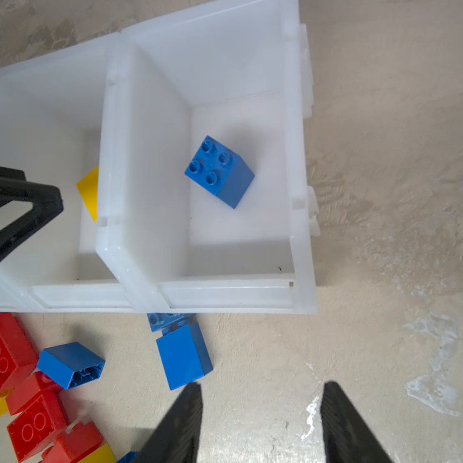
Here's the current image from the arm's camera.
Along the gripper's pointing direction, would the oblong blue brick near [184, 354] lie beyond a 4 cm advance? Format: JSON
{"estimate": true}
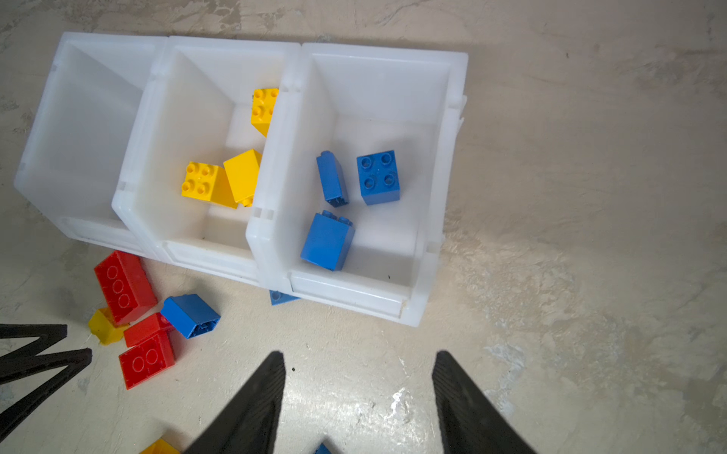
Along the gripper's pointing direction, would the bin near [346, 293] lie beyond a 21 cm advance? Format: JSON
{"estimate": false}
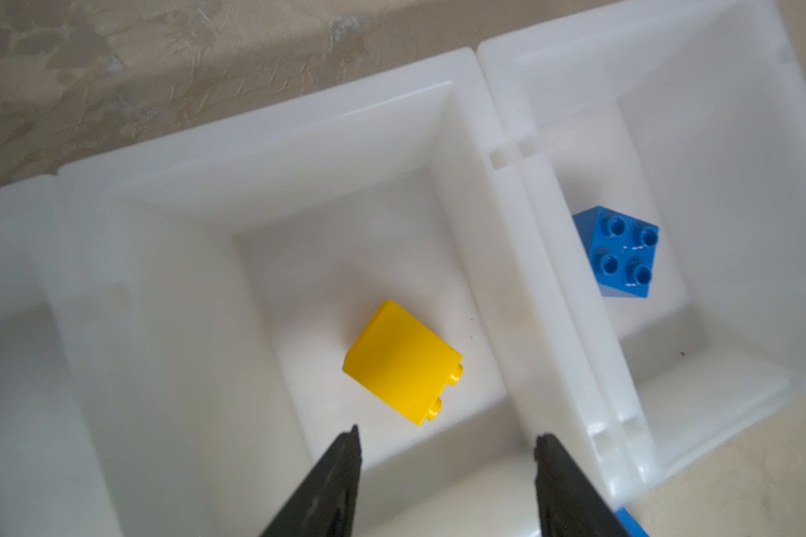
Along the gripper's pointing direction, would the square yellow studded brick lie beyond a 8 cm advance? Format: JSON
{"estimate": false}
